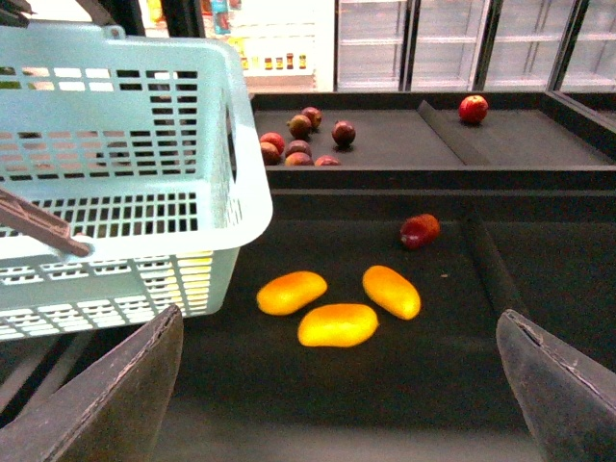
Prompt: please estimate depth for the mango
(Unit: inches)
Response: The mango sits about 21.2 inches away.

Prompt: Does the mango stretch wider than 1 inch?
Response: yes

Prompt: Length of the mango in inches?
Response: It's about 4.6 inches long.

